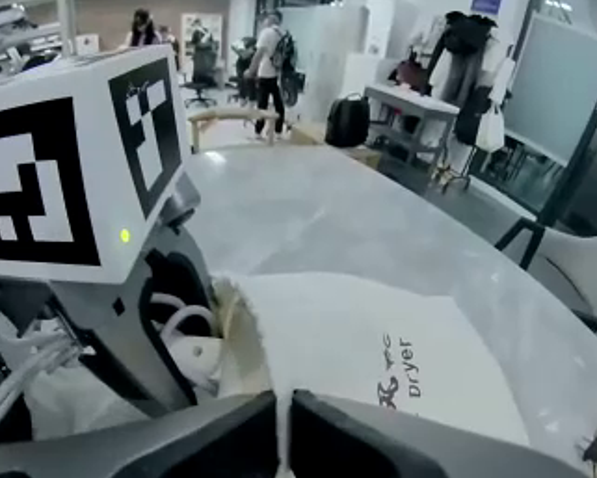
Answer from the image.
(1) Is the spot at (x=410, y=26) nearer to the camera than the spot at (x=318, y=92), or the other way round?
Solution: spot at (x=410, y=26)
(2) Taking 15 cm as the threshold, is the spot at (x=80, y=132) beyond it from the camera?
Solution: no
(3) How much further away from here is the spot at (x=434, y=43) than the spot at (x=43, y=281) in cm? Digits only.
Solution: 214.8
(4) What is the distance between the camera and the spot at (x=175, y=95) in cm? Digits only.
Solution: 11.9
